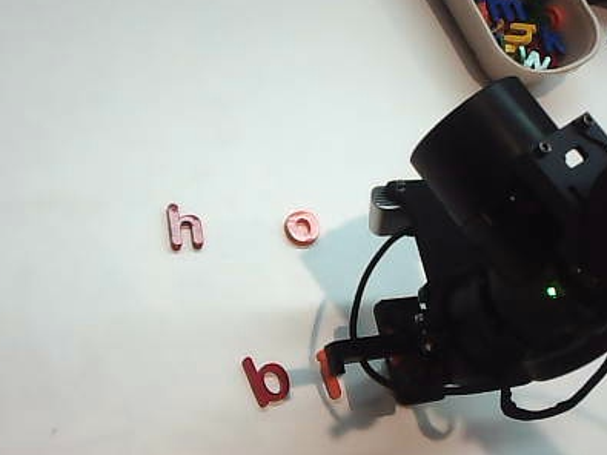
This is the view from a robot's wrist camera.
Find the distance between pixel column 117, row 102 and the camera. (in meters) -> I'd say 0.504 m.
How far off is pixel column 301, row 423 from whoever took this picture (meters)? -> Depth: 0.433 m.
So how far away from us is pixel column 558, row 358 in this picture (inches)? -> Its depth is about 11.8 in.
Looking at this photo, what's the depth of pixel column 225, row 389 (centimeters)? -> 43.1 cm, roughly.
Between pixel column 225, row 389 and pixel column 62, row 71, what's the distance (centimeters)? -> approx 25.1 cm
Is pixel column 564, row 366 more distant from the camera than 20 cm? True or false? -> true
